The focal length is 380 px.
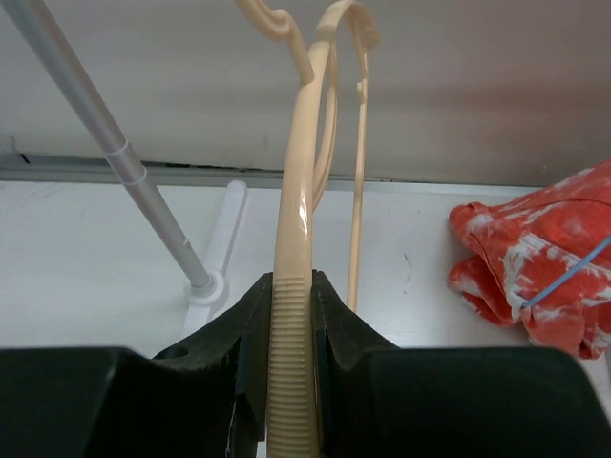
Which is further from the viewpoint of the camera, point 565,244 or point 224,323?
point 565,244

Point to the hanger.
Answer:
(290,219)

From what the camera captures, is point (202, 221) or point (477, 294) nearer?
point (477, 294)

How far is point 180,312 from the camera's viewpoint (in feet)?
1.722

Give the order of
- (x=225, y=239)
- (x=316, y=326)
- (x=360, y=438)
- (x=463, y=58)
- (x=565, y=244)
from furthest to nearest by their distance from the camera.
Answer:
1. (x=225, y=239)
2. (x=463, y=58)
3. (x=565, y=244)
4. (x=316, y=326)
5. (x=360, y=438)

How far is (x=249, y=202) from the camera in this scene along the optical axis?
0.617m

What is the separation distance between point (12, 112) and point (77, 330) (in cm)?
39.8

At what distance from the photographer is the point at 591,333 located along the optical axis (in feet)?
1.182

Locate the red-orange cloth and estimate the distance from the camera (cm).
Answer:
(535, 258), 29.2 cm

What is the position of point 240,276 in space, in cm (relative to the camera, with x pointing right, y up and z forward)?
(-9.7, -6.4, 54.6)

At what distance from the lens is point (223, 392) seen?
0.054 meters

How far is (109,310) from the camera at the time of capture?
1.761 ft

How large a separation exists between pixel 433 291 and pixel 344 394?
19.26 inches

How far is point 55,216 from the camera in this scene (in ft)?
2.110

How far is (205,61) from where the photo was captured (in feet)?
1.633

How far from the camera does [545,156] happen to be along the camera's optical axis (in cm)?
55.9

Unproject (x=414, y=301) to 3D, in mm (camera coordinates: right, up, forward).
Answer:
(142, -93, 499)

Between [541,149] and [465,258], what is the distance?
203mm

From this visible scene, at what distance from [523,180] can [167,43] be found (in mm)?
568
